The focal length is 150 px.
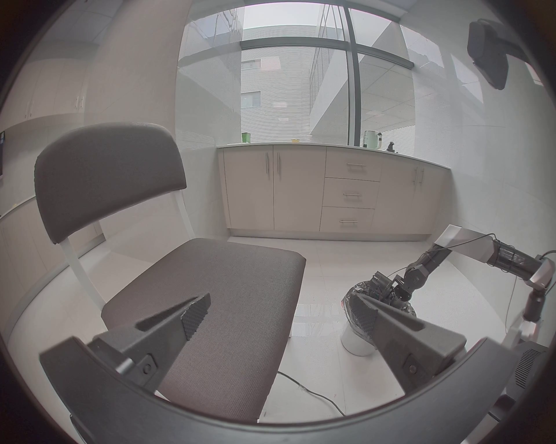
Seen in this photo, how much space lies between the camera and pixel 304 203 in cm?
113.2

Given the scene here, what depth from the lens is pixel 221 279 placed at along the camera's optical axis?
0.289 meters

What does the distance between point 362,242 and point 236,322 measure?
1.354 metres

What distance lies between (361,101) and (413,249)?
1.539 m

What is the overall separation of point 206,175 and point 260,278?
854 mm

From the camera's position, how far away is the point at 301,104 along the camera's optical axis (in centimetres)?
129.5

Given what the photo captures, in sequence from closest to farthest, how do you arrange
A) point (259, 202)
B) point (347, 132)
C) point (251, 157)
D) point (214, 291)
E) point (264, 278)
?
point (214, 291) < point (264, 278) < point (251, 157) < point (259, 202) < point (347, 132)

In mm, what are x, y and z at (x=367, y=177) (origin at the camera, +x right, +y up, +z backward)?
(680, 333, -993)

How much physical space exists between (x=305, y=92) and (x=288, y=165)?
38.82 inches

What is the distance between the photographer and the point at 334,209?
3.691 feet

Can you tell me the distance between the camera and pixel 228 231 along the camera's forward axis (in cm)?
131.7

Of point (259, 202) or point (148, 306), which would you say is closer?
point (148, 306)

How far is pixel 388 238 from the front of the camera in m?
1.229

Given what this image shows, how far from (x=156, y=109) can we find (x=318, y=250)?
1.343 meters

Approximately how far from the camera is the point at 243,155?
1022mm

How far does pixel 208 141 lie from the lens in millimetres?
867

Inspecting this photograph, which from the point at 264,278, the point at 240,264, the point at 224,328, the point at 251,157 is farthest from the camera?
the point at 251,157

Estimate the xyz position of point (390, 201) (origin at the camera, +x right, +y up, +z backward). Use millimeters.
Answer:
(925, 169, -1037)

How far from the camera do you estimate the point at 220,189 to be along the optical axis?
3.659 ft

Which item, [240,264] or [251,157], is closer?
[240,264]

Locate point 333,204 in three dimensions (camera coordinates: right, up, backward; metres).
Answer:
(0.439, 0.136, -1.110)

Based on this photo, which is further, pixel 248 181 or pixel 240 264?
pixel 248 181

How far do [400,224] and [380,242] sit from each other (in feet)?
0.805
